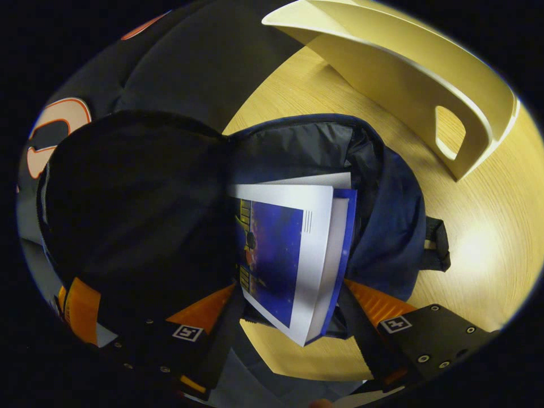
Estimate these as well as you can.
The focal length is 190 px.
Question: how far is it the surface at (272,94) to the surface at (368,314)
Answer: Approx. 16.6 inches.

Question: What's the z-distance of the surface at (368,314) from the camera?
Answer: Approx. 2.9 inches.

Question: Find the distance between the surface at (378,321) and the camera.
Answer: Approx. 2.5 inches.

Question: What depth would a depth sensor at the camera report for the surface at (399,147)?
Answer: Approx. 6.6 inches.

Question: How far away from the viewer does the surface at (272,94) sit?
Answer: Approx. 12.8 inches.

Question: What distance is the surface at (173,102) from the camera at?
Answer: Approx. 11.5 inches.

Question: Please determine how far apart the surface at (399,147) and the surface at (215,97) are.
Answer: Approx. 15.5 inches.

